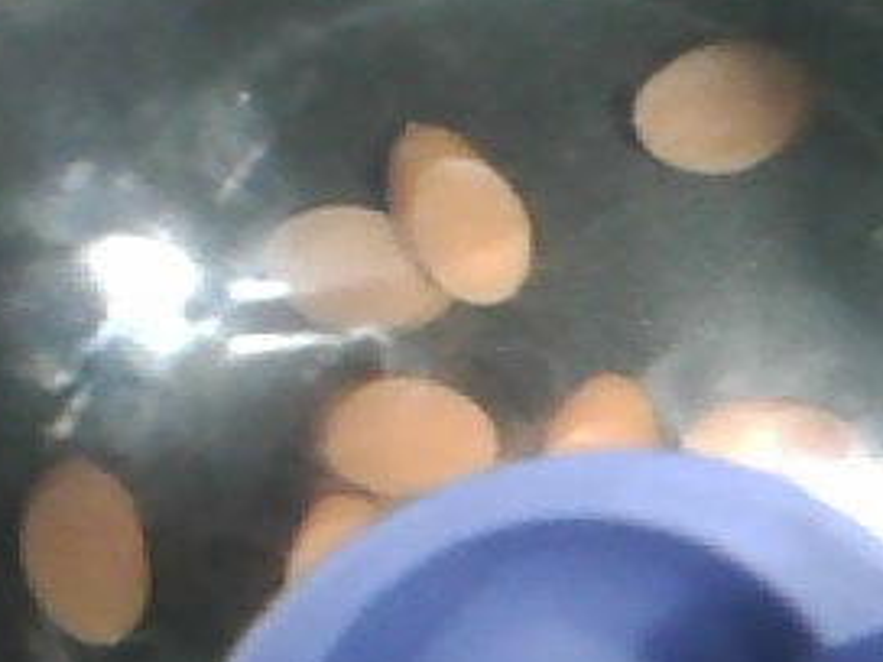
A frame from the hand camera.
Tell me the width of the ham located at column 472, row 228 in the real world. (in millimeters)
17 mm.

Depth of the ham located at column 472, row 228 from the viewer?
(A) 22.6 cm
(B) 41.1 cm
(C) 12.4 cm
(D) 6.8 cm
(A)

